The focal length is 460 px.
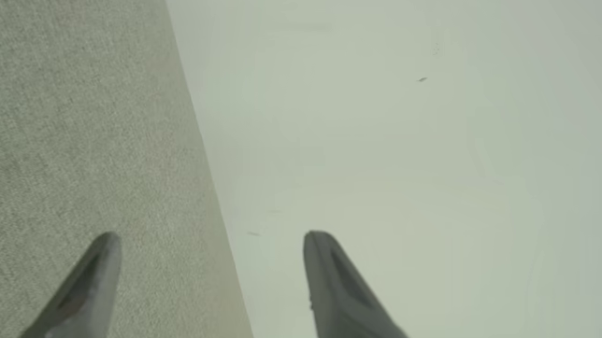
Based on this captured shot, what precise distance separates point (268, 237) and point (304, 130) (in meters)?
0.171

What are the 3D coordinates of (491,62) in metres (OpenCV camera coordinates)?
(0.217, -0.122, 0.604)

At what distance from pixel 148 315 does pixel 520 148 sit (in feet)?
1.788

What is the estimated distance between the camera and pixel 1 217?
0.149 m

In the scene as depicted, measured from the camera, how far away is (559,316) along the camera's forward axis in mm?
726

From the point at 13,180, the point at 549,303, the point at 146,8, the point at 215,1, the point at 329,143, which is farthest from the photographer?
the point at 549,303

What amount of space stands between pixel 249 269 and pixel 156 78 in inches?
17.30

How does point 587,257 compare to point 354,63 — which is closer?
point 354,63

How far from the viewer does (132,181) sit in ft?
0.819

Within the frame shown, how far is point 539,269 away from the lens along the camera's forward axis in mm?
700

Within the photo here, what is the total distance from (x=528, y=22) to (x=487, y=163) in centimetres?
16.9

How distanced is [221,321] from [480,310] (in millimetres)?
496

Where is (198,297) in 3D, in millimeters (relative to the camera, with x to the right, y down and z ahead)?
(-77, 97, 329)

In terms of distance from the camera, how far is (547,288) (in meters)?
0.710

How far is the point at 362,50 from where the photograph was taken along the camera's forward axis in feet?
1.952

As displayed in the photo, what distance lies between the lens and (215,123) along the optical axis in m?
0.618

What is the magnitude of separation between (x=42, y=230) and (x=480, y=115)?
56.6 centimetres

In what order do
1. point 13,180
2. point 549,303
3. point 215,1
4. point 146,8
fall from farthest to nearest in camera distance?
point 549,303
point 215,1
point 146,8
point 13,180

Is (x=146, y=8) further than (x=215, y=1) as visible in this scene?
No

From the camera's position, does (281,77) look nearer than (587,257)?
Yes

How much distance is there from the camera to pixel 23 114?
0.170 meters

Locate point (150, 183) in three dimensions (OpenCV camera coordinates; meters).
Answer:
(-0.094, 0.008, 0.276)

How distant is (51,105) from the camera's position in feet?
0.616
